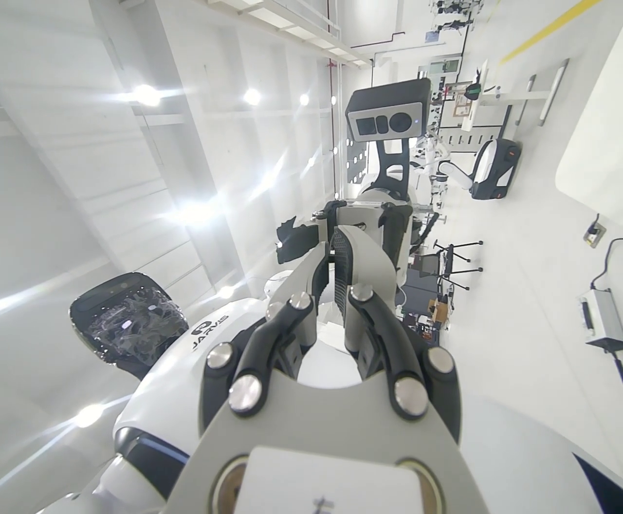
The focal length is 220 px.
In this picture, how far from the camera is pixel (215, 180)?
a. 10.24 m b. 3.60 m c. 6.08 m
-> b
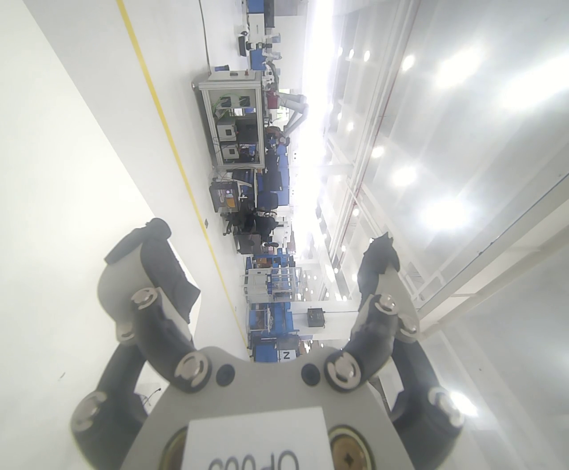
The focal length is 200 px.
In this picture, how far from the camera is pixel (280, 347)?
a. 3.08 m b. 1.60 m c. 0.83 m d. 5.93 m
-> d
